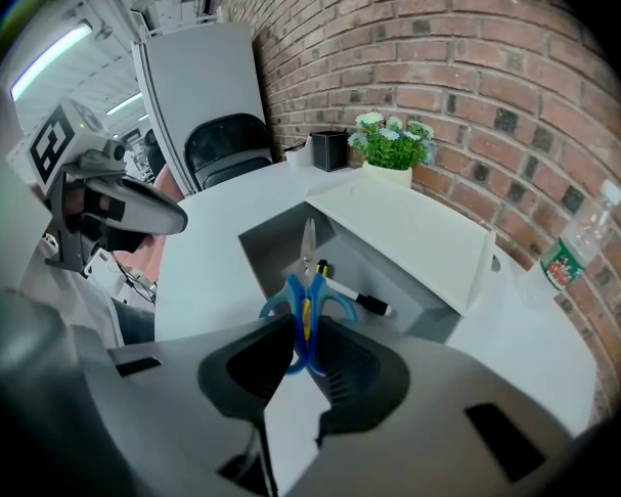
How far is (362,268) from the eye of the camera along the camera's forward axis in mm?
205

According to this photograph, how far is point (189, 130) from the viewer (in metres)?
0.489

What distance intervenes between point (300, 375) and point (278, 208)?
0.316 metres

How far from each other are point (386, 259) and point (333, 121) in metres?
0.528

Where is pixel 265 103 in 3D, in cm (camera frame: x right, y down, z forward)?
(-27.3, -87.4, 69.8)

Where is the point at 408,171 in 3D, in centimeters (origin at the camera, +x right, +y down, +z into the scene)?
(20.7, -16.1, 27.1)

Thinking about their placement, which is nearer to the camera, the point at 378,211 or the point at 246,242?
the point at 378,211

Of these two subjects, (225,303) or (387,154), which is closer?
(225,303)

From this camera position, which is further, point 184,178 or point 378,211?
point 184,178

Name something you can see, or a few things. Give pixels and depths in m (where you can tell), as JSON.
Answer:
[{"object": "box", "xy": [277, 239], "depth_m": 0.238}, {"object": "scissors", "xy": [305, 291]}, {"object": "marker", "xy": [361, 300], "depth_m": 0.165}]

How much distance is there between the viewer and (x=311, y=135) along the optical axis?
0.450 m

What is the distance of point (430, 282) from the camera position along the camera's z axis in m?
0.116

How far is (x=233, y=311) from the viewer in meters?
0.188

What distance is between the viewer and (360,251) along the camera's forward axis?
8.42 inches

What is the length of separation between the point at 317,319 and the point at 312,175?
45.6cm

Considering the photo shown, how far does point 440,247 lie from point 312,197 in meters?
0.176

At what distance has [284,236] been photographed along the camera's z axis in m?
0.241

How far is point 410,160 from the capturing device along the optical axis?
269 mm
